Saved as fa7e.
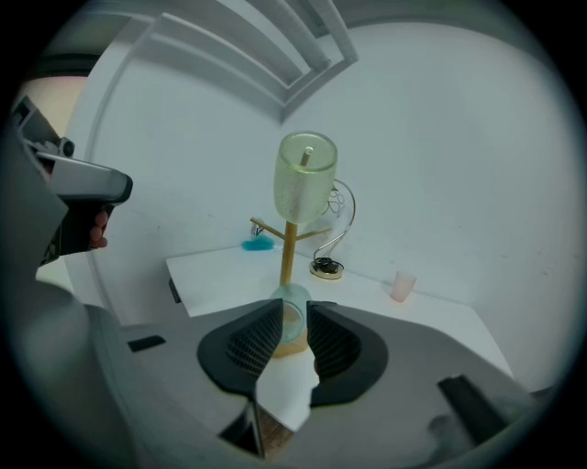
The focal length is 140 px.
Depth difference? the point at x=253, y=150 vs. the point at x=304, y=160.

23.4 inches.

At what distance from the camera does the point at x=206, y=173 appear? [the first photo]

21.6 inches.

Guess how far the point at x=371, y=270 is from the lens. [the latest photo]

22.5 inches.

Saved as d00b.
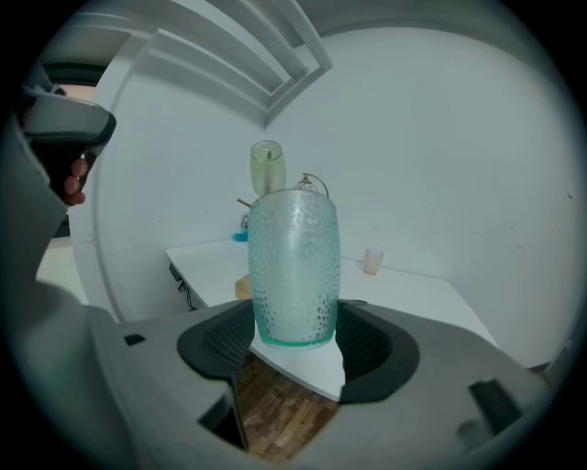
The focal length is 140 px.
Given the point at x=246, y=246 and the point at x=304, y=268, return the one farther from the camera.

The point at x=246, y=246.

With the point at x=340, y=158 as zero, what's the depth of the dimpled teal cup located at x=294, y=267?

-22.5 inches.

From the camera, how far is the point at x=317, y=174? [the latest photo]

28.6 inches.

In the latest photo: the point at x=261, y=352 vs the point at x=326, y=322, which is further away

The point at x=261, y=352.

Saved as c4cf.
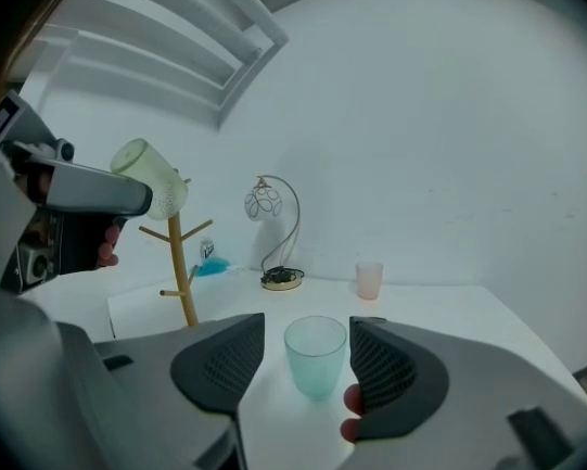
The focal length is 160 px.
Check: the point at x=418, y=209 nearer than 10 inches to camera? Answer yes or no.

No.

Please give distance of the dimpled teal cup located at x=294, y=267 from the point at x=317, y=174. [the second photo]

29.2 inches.

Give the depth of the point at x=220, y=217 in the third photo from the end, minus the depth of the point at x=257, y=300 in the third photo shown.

6.6 inches.

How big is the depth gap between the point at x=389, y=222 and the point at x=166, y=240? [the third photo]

9.3 inches.

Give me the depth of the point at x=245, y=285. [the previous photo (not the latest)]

14.4 inches.

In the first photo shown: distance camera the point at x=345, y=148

23.2 inches.

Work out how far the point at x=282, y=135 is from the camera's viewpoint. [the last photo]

25.4 inches.

